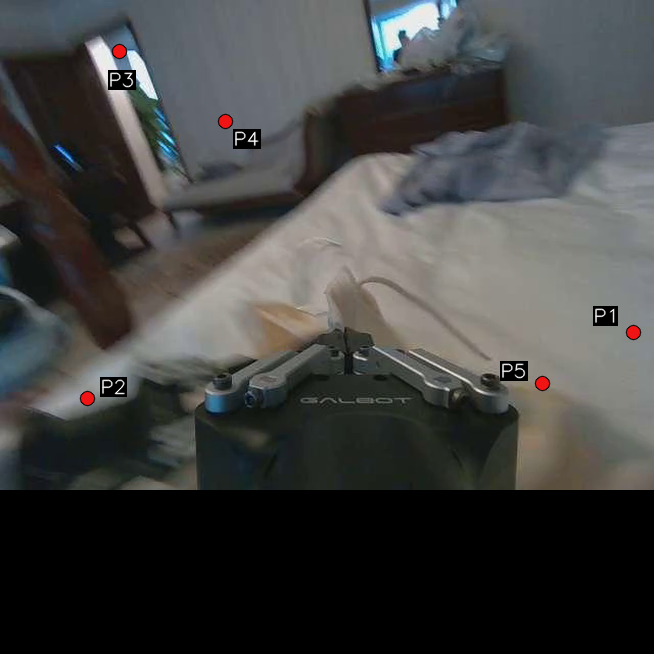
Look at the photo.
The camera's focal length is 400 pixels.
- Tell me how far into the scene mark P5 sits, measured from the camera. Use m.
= 0.40
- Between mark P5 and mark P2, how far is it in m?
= 0.55
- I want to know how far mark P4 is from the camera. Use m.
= 4.01
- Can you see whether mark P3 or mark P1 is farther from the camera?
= mark P3
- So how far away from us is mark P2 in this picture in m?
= 0.53
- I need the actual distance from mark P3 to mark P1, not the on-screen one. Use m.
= 5.37
